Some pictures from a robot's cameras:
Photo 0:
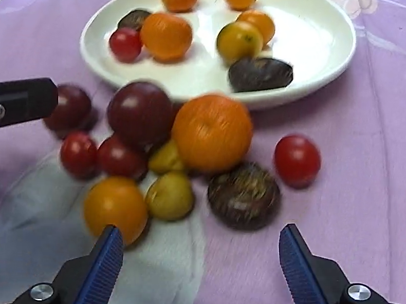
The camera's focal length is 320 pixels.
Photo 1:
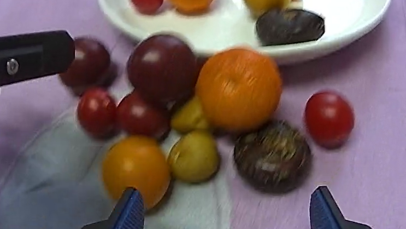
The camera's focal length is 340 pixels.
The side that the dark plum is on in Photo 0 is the left.
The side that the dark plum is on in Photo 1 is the left.
